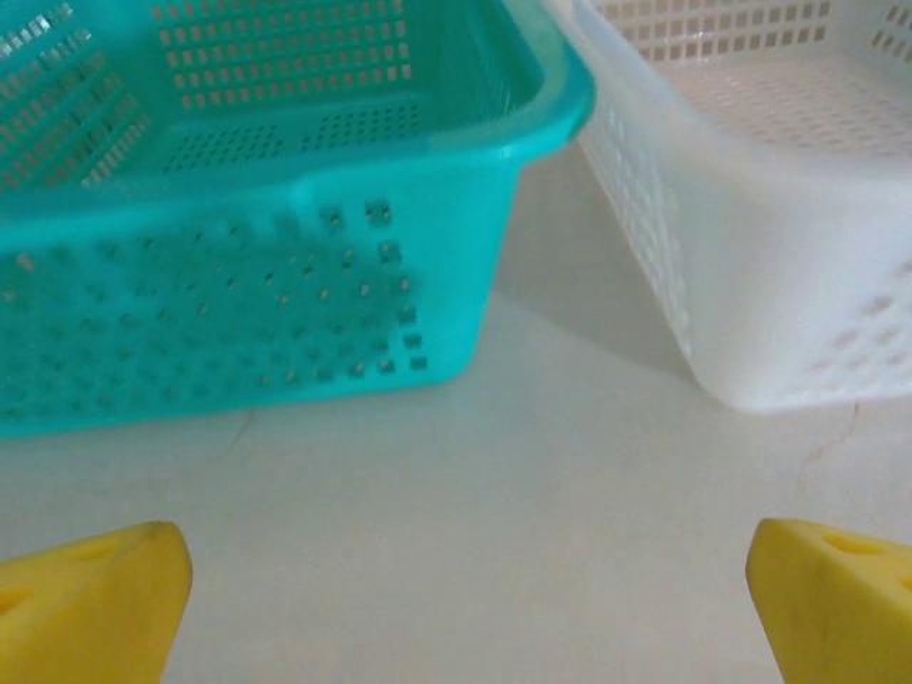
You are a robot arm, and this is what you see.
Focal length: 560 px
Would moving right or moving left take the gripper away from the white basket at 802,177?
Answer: left
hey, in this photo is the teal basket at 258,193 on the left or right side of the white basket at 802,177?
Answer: left
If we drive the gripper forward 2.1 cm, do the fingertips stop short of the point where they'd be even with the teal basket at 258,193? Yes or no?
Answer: yes
